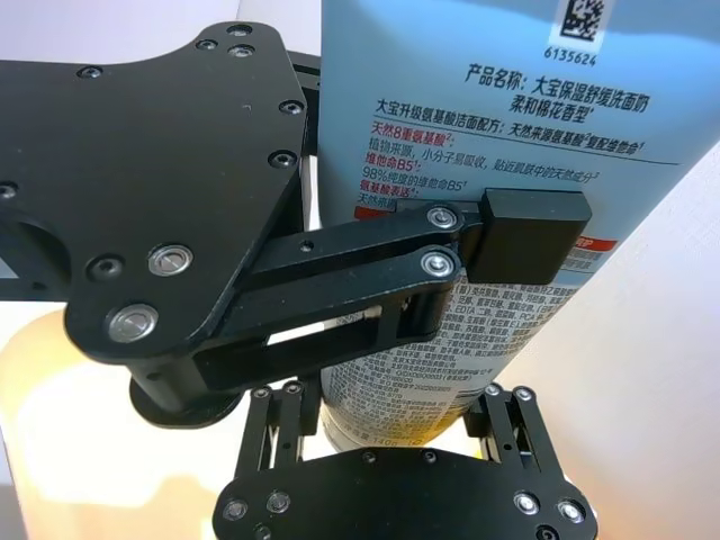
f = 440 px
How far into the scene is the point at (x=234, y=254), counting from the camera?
Looks like 2.4 inches.
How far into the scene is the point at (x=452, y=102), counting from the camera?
Looks like 2.6 inches.
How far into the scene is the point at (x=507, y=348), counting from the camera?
Looks like 4.4 inches.
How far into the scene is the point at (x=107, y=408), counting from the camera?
Looks like 14.0 inches.
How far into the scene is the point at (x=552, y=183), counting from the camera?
Looks like 3.0 inches.
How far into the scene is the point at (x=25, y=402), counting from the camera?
Looks like 13.1 inches.
